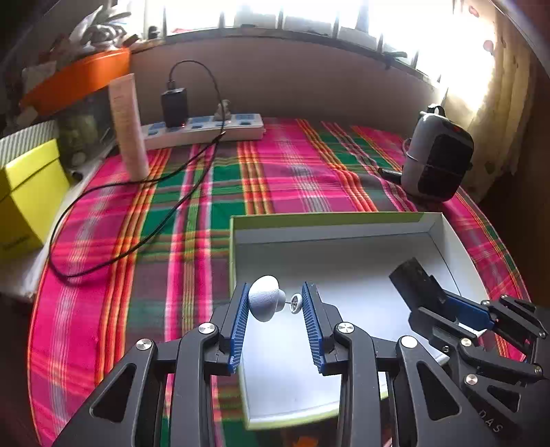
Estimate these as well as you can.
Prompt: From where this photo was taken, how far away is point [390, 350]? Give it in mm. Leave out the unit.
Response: 65

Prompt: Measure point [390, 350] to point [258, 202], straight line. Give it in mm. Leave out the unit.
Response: 191

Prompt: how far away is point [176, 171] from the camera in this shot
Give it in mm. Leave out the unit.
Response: 255

